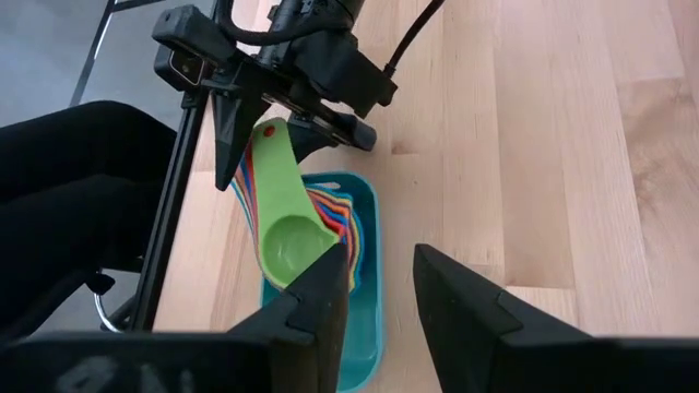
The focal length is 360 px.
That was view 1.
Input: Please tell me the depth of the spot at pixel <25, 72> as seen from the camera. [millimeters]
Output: It's roughly 2067 mm from the lens.
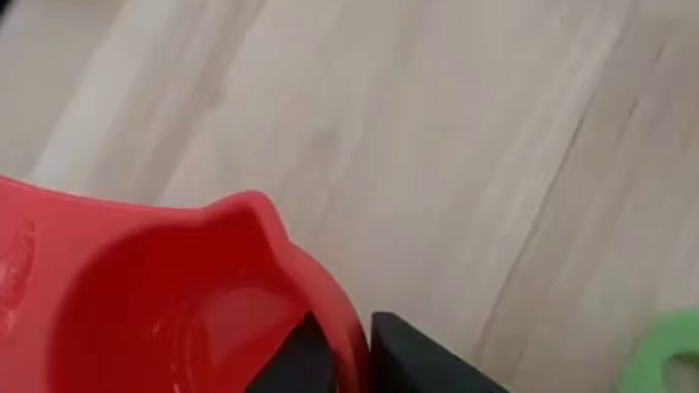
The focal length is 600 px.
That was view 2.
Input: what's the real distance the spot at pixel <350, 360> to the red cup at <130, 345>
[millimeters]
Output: Somewhere around 48 mm.
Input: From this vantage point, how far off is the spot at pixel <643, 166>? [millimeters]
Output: 149 mm from the camera.
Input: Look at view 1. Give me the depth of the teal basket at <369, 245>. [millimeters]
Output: Its depth is about 308 mm.
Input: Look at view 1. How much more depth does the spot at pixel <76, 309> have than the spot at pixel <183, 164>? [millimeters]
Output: About 772 mm.
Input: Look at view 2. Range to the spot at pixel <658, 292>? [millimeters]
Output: About 140 mm from the camera.
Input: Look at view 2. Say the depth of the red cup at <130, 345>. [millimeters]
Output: Close to 112 mm.
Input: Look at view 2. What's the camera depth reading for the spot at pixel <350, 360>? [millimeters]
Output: Depth: 90 mm.
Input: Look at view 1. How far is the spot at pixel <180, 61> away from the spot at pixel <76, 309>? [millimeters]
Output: That's roughly 1195 mm.
